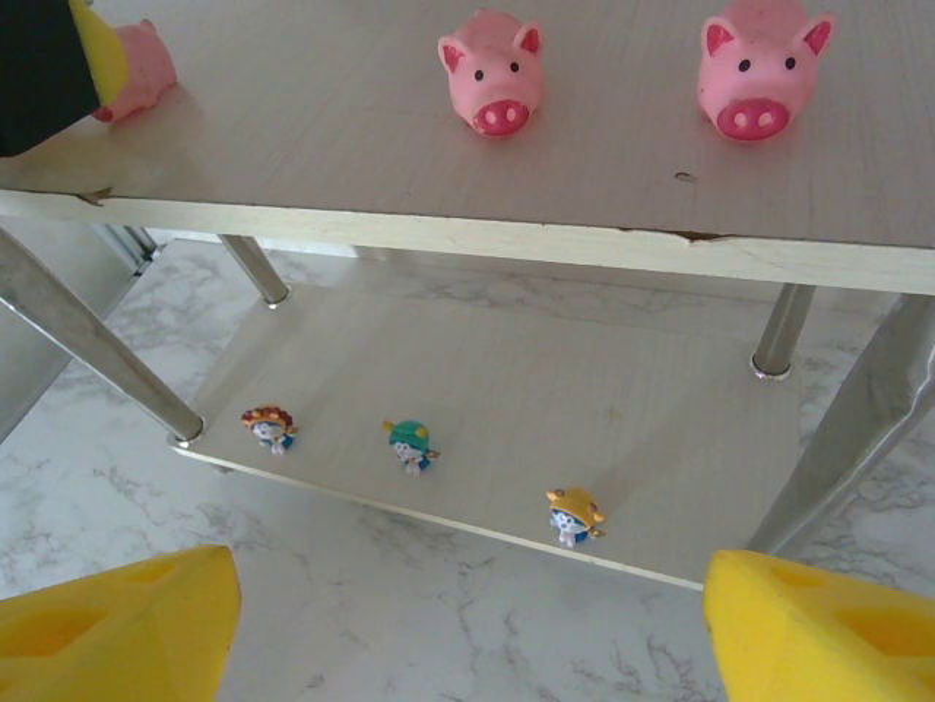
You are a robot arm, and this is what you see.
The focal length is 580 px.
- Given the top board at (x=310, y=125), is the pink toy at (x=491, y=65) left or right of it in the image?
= right
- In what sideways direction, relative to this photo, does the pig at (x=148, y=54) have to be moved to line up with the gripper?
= right
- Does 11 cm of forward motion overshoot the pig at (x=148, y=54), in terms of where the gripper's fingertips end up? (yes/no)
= No.
